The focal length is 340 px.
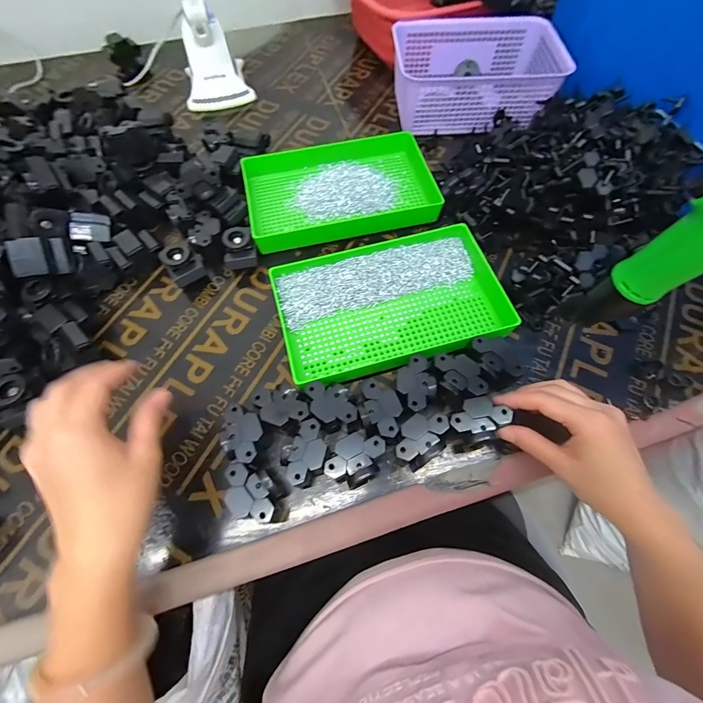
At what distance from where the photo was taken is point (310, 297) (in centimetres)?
39.7

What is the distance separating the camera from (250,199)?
1.456ft

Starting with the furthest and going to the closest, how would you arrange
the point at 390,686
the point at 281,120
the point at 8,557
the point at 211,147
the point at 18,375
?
the point at 281,120
the point at 211,147
the point at 18,375
the point at 8,557
the point at 390,686

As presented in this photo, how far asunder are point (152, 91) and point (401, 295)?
1.976 feet

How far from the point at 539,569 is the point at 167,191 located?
66.5 centimetres

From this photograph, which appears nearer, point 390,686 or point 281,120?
point 390,686

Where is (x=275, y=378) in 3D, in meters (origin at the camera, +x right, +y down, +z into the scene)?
(-0.083, 0.030, 0.378)

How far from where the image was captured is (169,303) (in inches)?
16.62

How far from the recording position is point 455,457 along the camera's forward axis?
13.47 inches

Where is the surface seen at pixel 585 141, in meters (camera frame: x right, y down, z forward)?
(0.290, -0.261, 0.426)

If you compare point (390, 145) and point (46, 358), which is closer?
point (46, 358)

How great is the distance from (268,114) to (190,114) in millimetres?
132

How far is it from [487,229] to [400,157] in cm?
16.5

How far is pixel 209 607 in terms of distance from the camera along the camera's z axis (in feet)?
1.230

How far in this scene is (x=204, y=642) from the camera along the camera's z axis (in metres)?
0.360

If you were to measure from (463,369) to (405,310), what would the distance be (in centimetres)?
10.2

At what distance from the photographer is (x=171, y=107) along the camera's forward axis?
0.582 m

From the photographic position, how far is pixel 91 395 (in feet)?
0.794

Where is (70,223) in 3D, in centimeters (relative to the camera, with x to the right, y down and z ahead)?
(-33.5, -15.2, 40.9)

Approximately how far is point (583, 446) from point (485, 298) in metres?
0.190

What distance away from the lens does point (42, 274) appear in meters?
0.376

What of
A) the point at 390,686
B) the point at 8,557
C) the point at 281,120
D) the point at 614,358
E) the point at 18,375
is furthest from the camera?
the point at 281,120
